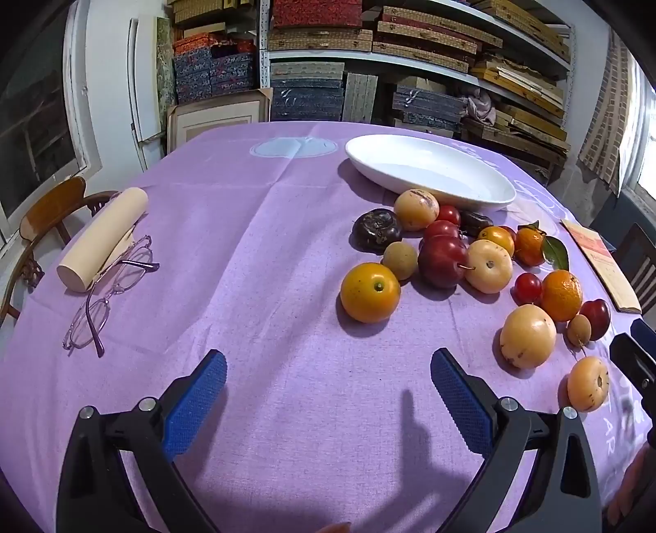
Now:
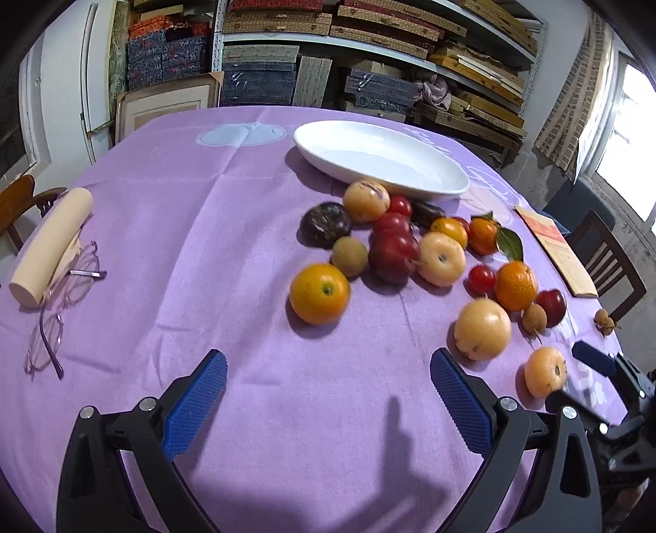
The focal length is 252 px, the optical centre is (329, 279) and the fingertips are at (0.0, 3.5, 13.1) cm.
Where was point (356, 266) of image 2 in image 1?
[406, 269]
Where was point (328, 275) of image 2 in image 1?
[379, 274]
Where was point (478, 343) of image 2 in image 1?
[523, 349]
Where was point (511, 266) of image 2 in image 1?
[557, 274]
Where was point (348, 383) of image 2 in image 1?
[392, 383]
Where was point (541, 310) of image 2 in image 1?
[586, 321]
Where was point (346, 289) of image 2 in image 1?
[396, 288]
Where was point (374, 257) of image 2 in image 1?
[423, 261]
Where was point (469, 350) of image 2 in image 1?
[514, 356]
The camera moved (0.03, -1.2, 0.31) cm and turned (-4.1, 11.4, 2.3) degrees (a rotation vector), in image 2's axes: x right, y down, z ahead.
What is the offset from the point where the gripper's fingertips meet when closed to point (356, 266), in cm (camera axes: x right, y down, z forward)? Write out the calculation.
In image 1: (406, 269)
Lens distortion: small
Corrected for the turn = (406, 269) rotated by (4.1, -11.4, -2.3) degrees = (353, 250)
Shift in y = 250 - 266 = -16 px
Pixels from centre = 250 - 279 = -29 px
Depth = (focal length * move down - pixels from centre * move ahead) / shift = (252 * (-1.2) - (-29) * 0.31) / (-16) = (-302.4 - (-8.99)) / (-16) = -293.41 / (-16) = 18.3 cm
Right of the camera = (x - centre x) * depth / focal length = (356 - 329) * 18.3 / 252 = 2.0 cm
Down from the camera = (y - centre y) * depth / focal length = (266 - 279) * 18.3 / 252 = -0.9 cm
From the fingertips = (right, down, depth) - fingertips = (2.0, -0.9, 18.3) - (0.0, 3.5, 13.1) = (2.0, -4.4, 5.2) cm
Would closing now pinch that exact spot? no
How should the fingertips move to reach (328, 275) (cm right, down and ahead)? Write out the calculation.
In image 1: (379, 274)
Lens distortion: small
Corrected for the turn = (379, 274) rotated by (4.1, -11.4, -2.3) degrees = (328, 255)
Shift in y = 255 - 275 = -20 px
Pixels from centre = 255 - 279 = -24 px
Depth = (focal length * move down - pixels from centre * move ahead) / shift = (252 * (-1.2) - (-24) * 0.31) / (-20) = (-302.4 - (-7.44)) / (-20) = -294.96 / (-20) = 14.7 cm
Right of the camera = (x - centre x) * depth / focal length = (328 - 329) * 14.7 / 252 = -0.1 cm
Down from the camera = (y - centre y) * depth / focal length = (275 - 279) * 14.7 / 252 = -0.2 cm
From the fingertips = (right, down, depth) - fingertips = (-0.1, -0.2, 14.7) - (0.0, 3.5, 13.1) = (-0.1, -3.7, 1.6) cm
Would closing now pinch that exact spot? no
